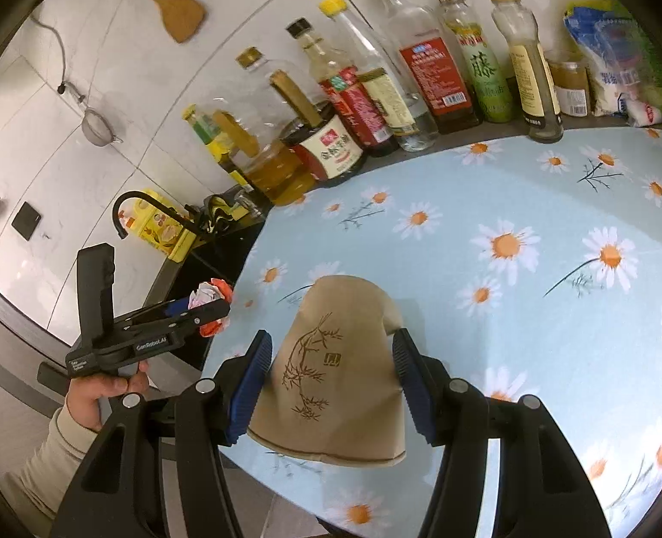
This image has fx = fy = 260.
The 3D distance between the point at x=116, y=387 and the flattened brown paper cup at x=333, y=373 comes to 8.7in.
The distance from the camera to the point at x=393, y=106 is 11.1in.
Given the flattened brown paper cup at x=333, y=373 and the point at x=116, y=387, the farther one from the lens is the point at x=116, y=387.
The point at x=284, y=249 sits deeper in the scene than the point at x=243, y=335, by 2.1in.
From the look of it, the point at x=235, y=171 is 19.2in from the camera.
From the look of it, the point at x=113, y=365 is 5.7in from the camera.
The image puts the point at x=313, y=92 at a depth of 13.2in.
